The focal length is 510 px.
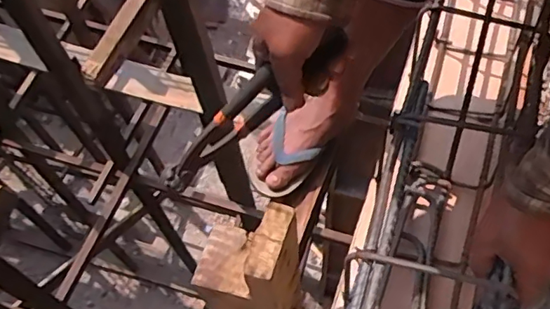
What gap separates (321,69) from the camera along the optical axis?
0.474m

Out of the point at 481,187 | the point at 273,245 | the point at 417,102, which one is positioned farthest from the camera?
the point at 481,187

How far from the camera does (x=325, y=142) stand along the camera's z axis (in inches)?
34.59

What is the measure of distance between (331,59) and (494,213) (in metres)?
0.207

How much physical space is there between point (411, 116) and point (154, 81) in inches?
75.86

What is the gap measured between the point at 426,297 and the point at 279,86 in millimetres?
447

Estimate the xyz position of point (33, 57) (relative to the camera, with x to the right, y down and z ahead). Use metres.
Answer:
(-1.040, -0.409, 2.424)

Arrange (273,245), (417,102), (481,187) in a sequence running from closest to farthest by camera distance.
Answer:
(273,245) → (417,102) → (481,187)

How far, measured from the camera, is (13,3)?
1.595 metres

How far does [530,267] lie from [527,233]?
0.032 meters

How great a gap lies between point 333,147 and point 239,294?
23.62 inches

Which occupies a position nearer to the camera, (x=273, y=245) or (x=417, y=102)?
(x=273, y=245)

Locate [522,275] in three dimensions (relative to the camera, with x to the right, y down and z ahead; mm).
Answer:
(225, 109, 435)

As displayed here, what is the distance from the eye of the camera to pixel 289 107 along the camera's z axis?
1.581ft

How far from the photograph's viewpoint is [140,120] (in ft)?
7.288

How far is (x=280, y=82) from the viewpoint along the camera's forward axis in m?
0.469

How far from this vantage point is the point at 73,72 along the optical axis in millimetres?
1881

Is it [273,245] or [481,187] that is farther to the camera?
[481,187]

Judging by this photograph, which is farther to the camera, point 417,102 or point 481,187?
point 481,187

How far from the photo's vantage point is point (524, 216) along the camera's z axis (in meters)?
0.435

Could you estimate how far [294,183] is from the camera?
882mm

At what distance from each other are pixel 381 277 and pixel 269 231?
0.177 metres

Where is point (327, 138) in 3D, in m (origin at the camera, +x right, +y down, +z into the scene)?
(0.096, -0.024, 0.879)
